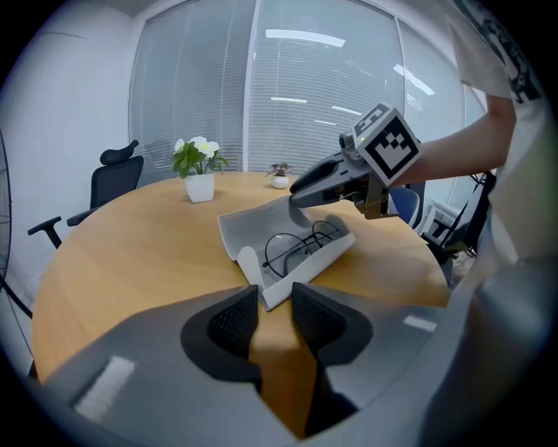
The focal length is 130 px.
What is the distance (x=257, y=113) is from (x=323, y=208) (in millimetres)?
759

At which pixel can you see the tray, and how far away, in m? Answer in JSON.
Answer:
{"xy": [306, 275], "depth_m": 0.119}

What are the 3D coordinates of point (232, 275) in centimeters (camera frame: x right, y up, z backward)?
(-4.5, -5.7, -13.0)

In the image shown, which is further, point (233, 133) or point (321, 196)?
point (233, 133)

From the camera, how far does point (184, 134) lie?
708 millimetres

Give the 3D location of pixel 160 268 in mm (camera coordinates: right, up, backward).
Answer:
(-137, -56, -123)

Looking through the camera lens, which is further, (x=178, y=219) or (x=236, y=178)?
(x=236, y=178)

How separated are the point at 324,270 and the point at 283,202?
0.117m

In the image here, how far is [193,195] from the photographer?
0.280 m

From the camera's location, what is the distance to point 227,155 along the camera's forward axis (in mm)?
798

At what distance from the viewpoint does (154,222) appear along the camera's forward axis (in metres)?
0.207

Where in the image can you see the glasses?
(301, 245)

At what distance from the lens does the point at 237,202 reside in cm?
31.0

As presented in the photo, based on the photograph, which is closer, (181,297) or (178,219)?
(181,297)

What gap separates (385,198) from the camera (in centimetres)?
14.4

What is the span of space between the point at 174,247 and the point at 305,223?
204 millimetres

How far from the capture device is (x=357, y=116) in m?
0.639

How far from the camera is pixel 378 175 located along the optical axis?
0.116 m

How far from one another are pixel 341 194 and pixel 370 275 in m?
0.115
